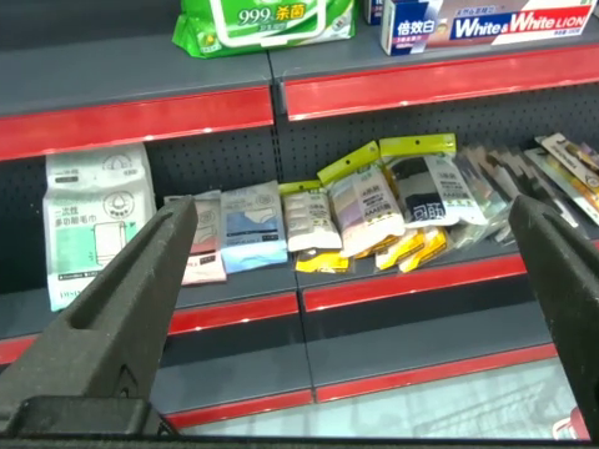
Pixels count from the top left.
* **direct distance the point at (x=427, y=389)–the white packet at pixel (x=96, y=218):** 88 cm
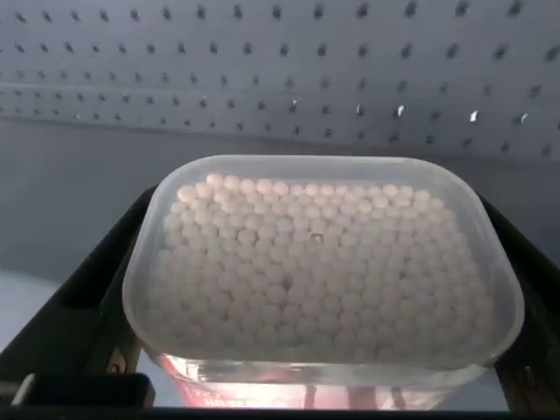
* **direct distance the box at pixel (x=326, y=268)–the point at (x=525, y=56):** 21 cm
